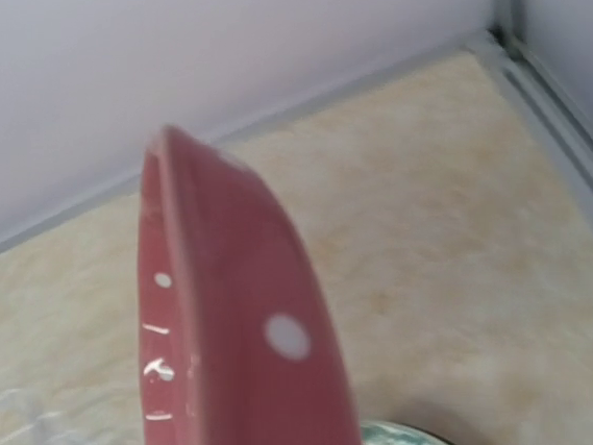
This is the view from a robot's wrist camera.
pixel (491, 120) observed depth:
47.5 cm.
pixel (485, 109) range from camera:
48.4 cm.
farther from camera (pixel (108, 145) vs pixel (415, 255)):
Pixel (108, 145).
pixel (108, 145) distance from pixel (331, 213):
27.5 cm.
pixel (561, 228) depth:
39.4 cm.
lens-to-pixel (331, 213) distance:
47.7 cm.
